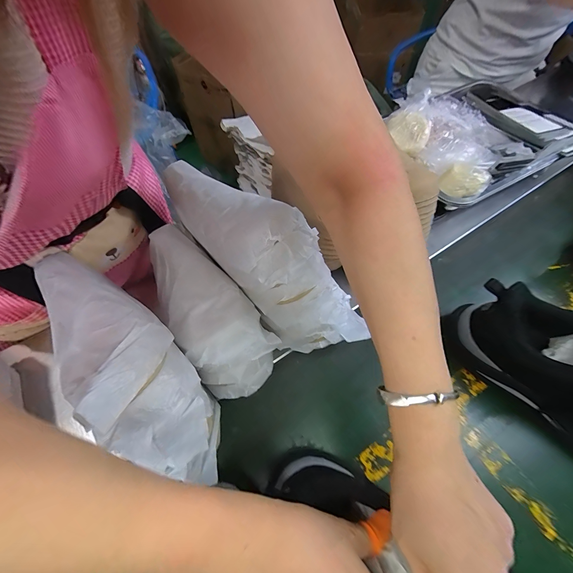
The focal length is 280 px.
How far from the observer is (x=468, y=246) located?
0.530m

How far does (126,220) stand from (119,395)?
256 mm

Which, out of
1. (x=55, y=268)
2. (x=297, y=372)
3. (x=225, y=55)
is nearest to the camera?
(x=225, y=55)

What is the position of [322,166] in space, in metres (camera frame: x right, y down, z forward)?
(0.025, -0.083, 0.195)

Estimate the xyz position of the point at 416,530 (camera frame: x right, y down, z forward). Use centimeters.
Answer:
(8.7, 16.4, 19.0)

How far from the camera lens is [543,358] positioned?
0.321 meters

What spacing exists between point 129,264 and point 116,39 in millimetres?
328

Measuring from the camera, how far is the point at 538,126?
50.9 cm

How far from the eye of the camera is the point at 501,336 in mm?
351

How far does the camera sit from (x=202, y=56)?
0.533ft

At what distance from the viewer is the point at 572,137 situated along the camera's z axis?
0.489m

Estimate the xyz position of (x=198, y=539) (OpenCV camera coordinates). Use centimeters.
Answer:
(-5.1, 14.6, 16.4)

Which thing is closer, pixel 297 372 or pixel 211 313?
pixel 211 313

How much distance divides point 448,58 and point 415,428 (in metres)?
1.093

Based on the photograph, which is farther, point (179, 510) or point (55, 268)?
point (55, 268)

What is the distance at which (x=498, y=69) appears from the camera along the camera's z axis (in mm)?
748

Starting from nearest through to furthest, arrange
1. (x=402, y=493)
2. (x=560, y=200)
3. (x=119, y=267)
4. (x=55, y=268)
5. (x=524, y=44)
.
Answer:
(x=402, y=493), (x=55, y=268), (x=119, y=267), (x=560, y=200), (x=524, y=44)

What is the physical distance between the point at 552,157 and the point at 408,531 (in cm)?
63.5

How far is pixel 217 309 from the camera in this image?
315 millimetres

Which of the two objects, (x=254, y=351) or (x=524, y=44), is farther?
(x=524, y=44)

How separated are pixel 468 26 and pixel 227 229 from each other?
1.009 m

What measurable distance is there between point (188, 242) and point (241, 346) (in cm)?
16.3

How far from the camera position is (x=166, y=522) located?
0.162 metres
